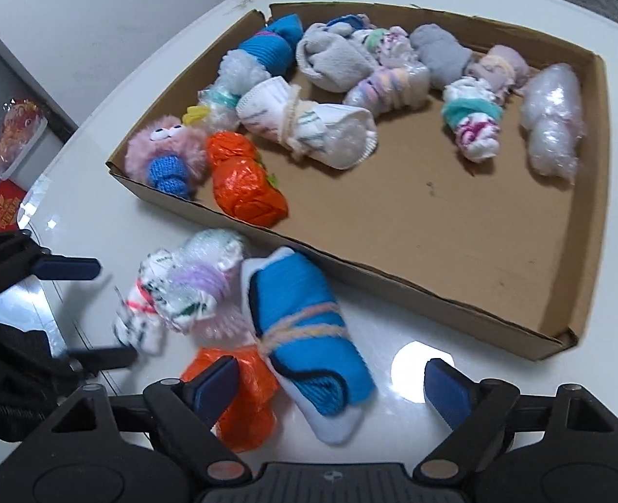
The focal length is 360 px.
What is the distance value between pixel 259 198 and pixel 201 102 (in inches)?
4.18

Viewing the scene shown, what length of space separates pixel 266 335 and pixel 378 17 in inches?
10.18

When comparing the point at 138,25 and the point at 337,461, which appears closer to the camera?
the point at 337,461

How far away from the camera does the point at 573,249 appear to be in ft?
0.440

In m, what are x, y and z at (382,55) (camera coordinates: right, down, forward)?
(0.048, -0.137, 0.222)

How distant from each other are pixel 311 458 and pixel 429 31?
0.915 ft

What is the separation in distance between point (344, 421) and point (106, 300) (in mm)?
198

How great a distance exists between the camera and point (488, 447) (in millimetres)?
59

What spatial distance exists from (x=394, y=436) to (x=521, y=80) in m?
0.232

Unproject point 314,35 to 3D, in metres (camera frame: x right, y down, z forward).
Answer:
(0.001, -0.155, 0.226)

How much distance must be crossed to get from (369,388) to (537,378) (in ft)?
0.265

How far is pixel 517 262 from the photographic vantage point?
16.0 cm

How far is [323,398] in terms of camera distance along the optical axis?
132 mm

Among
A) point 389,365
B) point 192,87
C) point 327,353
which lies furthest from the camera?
point 192,87

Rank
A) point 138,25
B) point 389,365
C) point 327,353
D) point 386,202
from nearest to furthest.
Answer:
point 327,353 → point 389,365 → point 386,202 → point 138,25

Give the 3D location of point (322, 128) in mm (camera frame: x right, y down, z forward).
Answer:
(7, -70, 199)

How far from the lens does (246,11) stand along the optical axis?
1.334 ft

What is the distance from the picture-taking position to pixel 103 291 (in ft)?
0.796

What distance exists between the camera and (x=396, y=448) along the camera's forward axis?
14.1cm

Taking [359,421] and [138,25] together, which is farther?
[138,25]

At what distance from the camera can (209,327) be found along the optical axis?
17.2cm

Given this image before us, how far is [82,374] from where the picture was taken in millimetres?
162

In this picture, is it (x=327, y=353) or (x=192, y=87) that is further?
(x=192, y=87)
